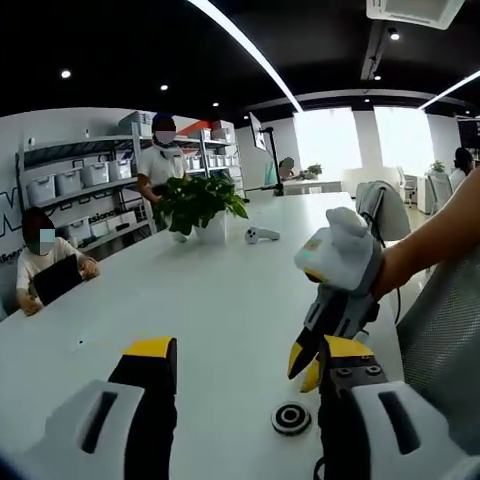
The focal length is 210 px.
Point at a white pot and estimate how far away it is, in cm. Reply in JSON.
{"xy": [214, 235], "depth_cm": 84.6}
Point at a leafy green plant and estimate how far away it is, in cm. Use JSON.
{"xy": [192, 202], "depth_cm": 76.5}
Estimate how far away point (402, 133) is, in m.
4.004
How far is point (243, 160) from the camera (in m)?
5.589
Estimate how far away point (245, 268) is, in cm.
59.2
